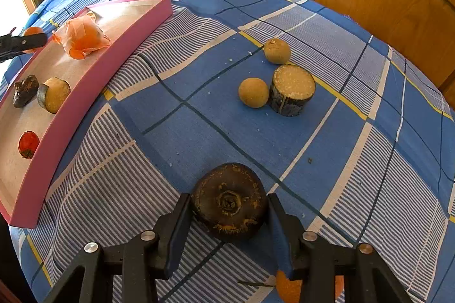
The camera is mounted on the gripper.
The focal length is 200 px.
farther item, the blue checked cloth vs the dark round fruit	The blue checked cloth.
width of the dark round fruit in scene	0.042 m.
